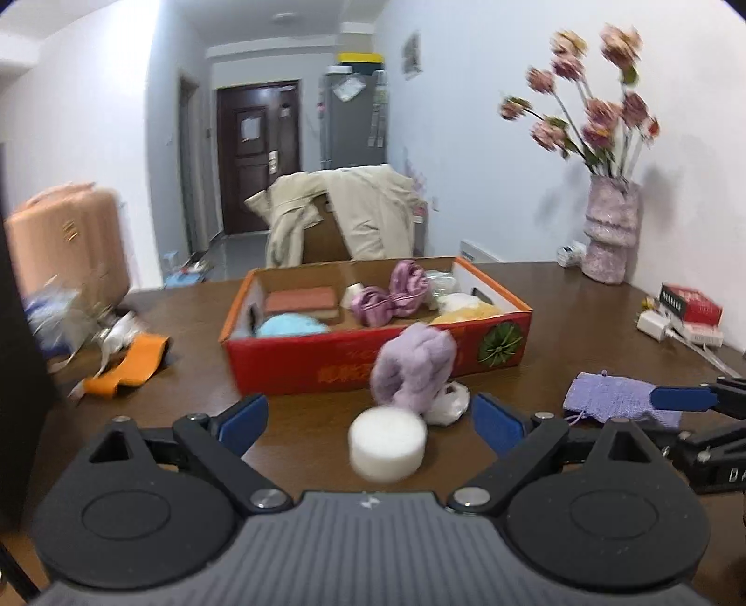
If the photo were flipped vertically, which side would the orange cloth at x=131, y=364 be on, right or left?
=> left
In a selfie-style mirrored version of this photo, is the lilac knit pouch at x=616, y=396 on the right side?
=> no
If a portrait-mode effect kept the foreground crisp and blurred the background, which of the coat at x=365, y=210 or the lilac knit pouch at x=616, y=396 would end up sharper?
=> the lilac knit pouch
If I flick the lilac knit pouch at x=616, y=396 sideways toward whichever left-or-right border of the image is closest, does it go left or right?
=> right
